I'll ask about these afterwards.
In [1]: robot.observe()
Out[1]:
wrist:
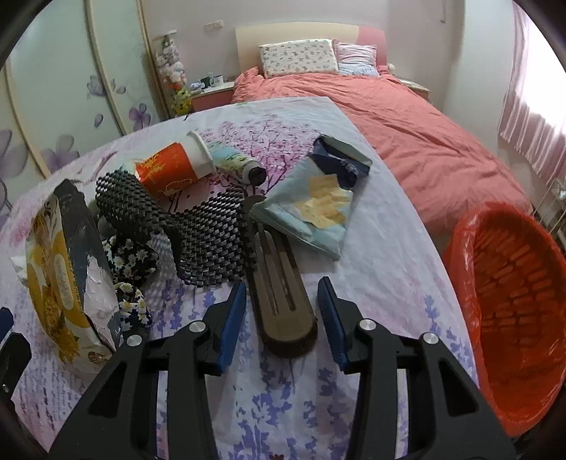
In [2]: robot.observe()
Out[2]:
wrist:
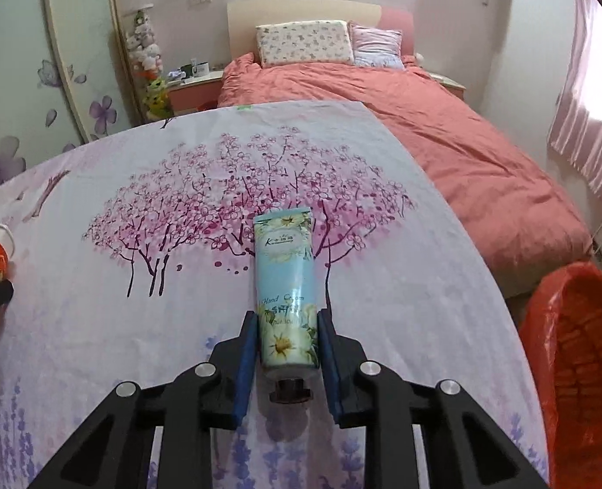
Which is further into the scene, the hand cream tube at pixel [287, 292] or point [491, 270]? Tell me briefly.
It would be point [491, 270].

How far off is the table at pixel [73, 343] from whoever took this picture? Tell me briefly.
Approximately 10.7 cm.

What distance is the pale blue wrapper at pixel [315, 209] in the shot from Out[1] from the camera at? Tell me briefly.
The depth is 13.6 cm.

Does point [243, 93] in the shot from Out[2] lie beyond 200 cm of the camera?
Nope.

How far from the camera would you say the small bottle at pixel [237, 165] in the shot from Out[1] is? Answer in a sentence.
The camera is 18.4 cm from the small bottle at pixel [237, 165] in the shot from Out[1].

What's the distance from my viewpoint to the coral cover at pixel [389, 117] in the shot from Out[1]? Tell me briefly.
I'd say 89.2 cm.

